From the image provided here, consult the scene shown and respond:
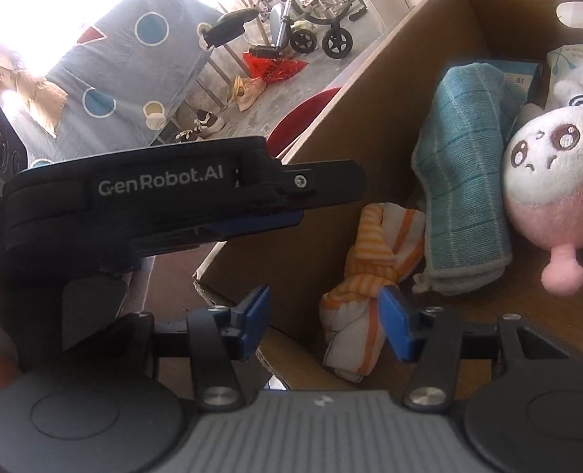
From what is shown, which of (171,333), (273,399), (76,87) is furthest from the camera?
(76,87)

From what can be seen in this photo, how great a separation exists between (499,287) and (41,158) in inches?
91.76

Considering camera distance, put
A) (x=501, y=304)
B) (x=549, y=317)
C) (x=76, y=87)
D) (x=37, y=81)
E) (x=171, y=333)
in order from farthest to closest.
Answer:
(x=76, y=87) > (x=37, y=81) > (x=501, y=304) > (x=549, y=317) > (x=171, y=333)

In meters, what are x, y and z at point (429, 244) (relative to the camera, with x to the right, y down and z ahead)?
(0.095, 0.006, 0.233)

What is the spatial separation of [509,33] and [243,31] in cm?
178.2

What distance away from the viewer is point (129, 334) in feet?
0.270

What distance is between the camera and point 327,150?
0.231 m

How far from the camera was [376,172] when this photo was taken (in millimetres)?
256

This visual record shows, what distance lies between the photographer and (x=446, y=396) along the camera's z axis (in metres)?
0.056

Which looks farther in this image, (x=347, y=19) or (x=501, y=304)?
(x=347, y=19)

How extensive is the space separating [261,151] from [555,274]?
0.177 m

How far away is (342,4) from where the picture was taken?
1.576 m

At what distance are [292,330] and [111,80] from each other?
2172mm

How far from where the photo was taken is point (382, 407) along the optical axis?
0.055 metres

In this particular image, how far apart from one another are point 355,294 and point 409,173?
0.115m

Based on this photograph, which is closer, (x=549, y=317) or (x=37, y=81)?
(x=549, y=317)

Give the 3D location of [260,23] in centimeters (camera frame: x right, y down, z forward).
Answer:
(-20.7, -123.8, 179.7)

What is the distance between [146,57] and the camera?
1.871m

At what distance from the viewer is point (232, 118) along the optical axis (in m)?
2.029

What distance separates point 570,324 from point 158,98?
7.575ft

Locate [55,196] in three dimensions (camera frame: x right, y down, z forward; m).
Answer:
(-0.058, -0.009, 0.072)

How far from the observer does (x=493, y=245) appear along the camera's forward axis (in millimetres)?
197

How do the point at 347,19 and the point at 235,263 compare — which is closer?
the point at 235,263
